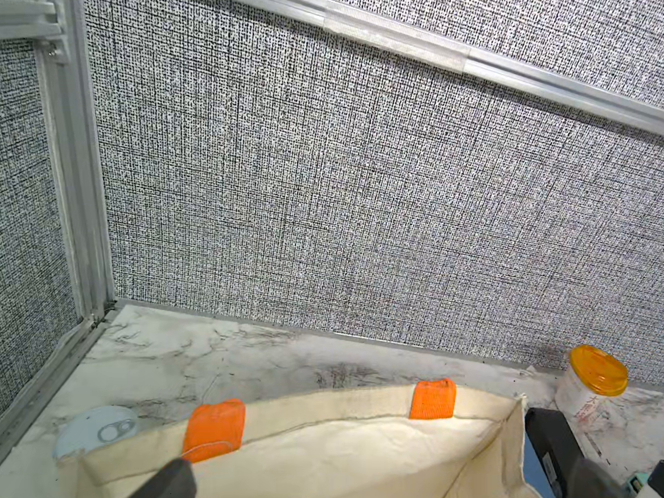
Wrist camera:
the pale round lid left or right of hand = Left.
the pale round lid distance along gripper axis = 220 mm.
